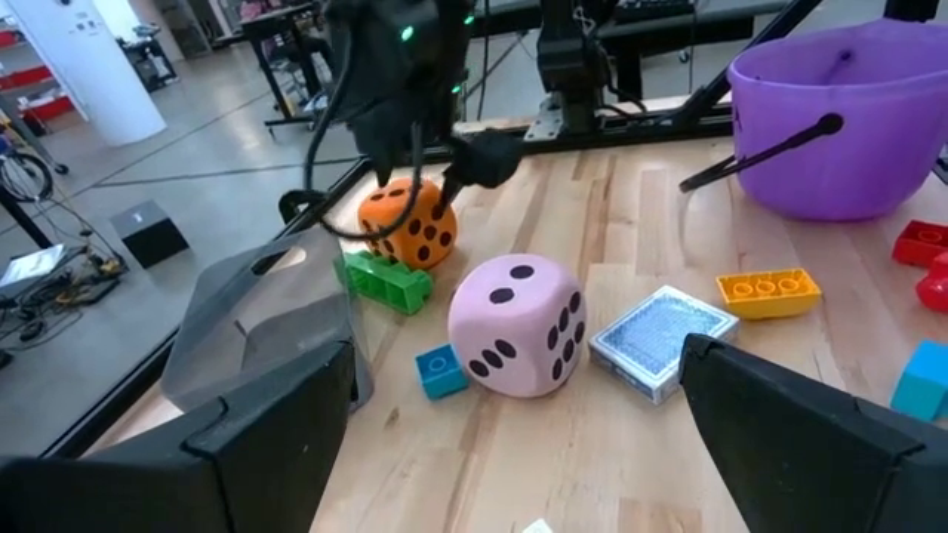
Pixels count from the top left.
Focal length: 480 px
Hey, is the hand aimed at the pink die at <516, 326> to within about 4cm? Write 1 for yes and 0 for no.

0

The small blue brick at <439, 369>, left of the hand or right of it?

Left.

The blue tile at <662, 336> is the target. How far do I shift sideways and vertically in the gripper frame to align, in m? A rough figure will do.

0.12m right; 0.11m down.

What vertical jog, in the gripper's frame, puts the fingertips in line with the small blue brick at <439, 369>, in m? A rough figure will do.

0.14m down.

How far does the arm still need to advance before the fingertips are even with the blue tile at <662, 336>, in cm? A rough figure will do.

Roughly 22cm.

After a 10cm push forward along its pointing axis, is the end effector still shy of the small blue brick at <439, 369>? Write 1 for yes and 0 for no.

1

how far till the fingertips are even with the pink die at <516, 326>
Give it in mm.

Roughly 177mm.

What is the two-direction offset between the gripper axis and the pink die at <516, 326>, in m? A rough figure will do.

0.01m right; 0.08m down.

